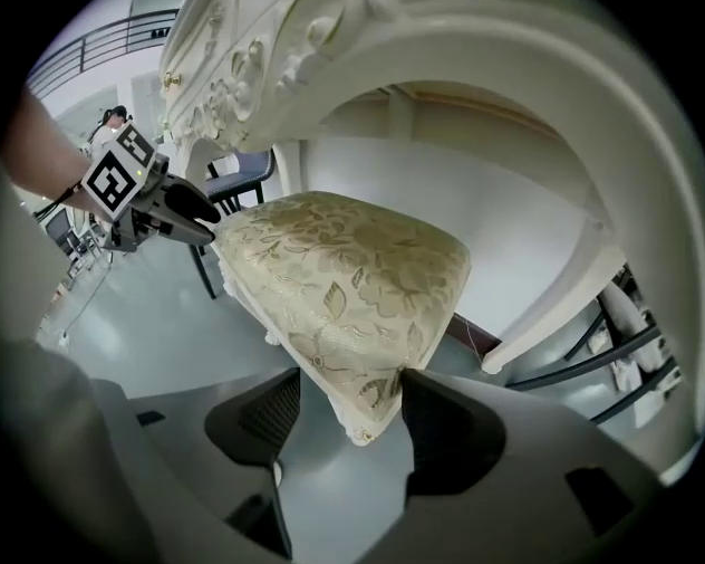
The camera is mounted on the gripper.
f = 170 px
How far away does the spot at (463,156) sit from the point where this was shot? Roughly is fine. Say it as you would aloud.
Thirty centimetres
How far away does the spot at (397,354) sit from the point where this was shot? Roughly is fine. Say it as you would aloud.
Nine centimetres
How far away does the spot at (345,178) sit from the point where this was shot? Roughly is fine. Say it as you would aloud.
Fifty-three centimetres
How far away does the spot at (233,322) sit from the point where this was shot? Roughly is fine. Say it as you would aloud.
Fifty-eight centimetres
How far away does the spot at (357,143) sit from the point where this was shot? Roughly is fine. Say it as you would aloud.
Forty-four centimetres
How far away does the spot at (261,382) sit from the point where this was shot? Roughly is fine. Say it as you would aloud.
Six centimetres
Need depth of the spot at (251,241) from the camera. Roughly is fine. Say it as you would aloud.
Thirteen centimetres
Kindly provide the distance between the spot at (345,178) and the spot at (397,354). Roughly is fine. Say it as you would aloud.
Sixty centimetres
